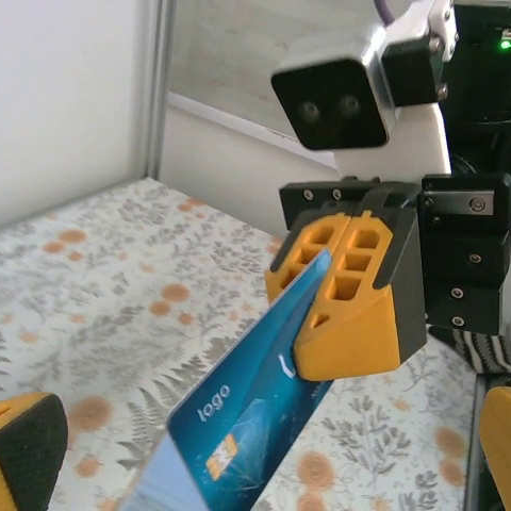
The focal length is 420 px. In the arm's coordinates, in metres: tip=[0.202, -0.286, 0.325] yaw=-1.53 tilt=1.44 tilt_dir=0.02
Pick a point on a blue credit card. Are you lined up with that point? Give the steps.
Blue credit card: pixel (232, 430)
Going straight down, the gripper lands at: (241, 507)
Error right in the picture: about -0.005 m
Error up in the picture: about 0.013 m
Picture right, in the arm's axes = (cos(yaw), sin(yaw)) = (cos(-1.53), sin(-1.53)) = (0.041, -0.999)
Picture up, in the arm's axes = (-sin(yaw), cos(yaw)) = (0.999, 0.041)
Move = error right * picture right + error up * picture up = -0.005 * (0.041, -0.999) + 0.013 * (0.999, 0.041) = (0.013, 0.006) m
Target = tip + move = (0.202, -0.286) + (0.013, 0.006) = (0.215, -0.280) m
Length of the move = sqrt(0.013^2 + 0.006^2) = 0.014 m
Lined up (within 0.02 m)? 0.014 < 0.02, so yes
